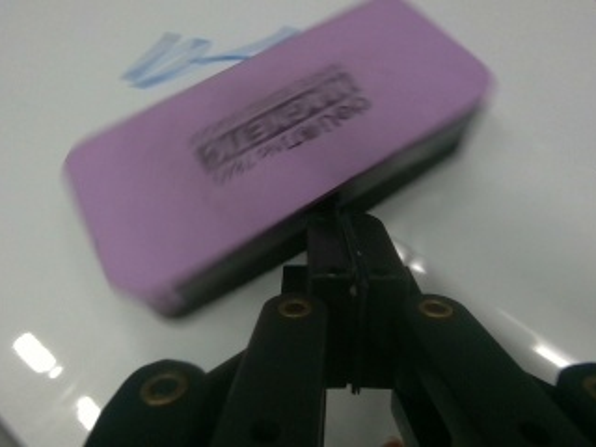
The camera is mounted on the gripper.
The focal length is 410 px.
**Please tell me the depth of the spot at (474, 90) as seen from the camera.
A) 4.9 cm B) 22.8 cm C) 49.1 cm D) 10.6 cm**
D

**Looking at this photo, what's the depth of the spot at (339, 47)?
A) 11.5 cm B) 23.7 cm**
A

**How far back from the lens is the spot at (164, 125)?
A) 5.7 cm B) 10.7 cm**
B

